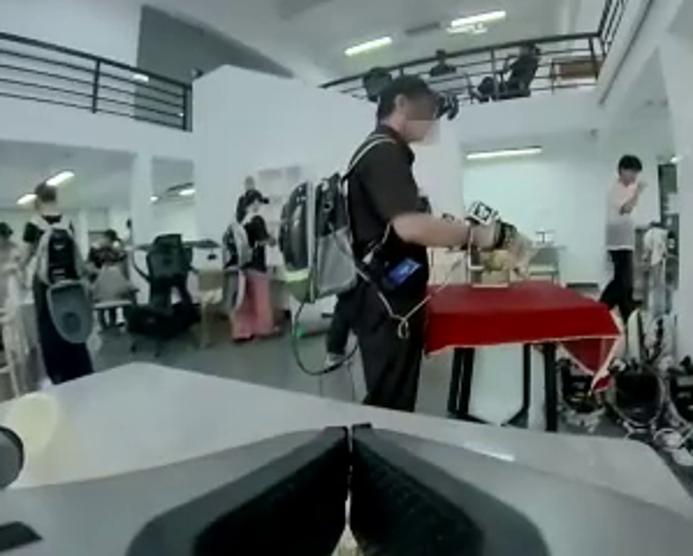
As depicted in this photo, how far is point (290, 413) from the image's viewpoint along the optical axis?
0.637 metres

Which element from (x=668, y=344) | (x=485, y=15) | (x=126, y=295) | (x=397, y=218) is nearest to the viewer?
(x=397, y=218)

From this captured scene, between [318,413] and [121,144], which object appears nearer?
[318,413]

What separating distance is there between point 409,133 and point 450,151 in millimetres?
2320

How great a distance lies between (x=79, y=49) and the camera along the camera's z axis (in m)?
3.266

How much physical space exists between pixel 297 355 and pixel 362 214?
189.7cm

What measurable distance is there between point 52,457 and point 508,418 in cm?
200.2

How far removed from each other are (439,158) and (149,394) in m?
3.284

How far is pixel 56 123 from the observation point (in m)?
3.055

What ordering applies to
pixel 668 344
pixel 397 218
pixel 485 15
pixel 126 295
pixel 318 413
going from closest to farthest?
pixel 318 413, pixel 397 218, pixel 668 344, pixel 126 295, pixel 485 15

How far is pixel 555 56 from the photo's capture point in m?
3.942

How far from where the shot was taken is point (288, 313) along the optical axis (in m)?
4.400

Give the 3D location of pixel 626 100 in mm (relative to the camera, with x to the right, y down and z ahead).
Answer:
(2989, -1853, 2841)

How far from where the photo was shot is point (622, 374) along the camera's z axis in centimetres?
168.2

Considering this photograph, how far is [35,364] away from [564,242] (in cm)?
633.1

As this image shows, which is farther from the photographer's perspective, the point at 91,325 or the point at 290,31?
the point at 290,31

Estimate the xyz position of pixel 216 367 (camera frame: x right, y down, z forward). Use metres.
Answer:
(-1.083, 0.752, 2.807)

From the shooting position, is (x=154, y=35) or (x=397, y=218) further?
(x=154, y=35)

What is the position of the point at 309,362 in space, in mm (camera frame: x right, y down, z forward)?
(-307, 704, 2866)

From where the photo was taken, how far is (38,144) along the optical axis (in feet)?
9.808

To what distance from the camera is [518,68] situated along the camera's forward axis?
13.701 ft

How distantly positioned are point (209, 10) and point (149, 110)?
216.9 centimetres

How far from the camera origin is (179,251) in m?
3.096
